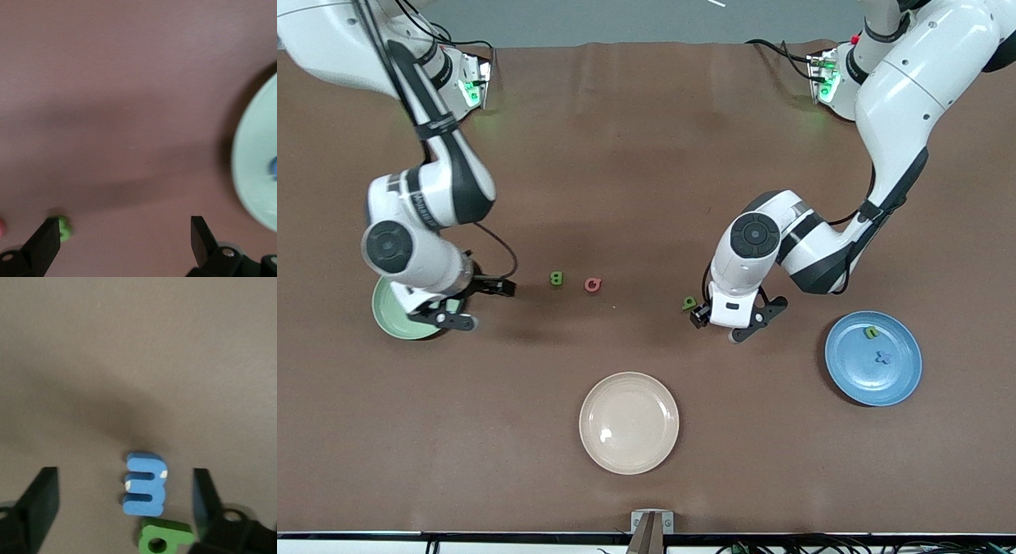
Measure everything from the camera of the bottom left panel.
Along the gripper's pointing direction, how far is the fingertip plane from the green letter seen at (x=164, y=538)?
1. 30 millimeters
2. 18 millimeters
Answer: 1
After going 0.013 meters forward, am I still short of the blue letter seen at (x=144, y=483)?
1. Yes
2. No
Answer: 1
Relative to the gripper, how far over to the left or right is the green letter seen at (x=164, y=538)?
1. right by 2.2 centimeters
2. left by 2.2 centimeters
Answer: 1
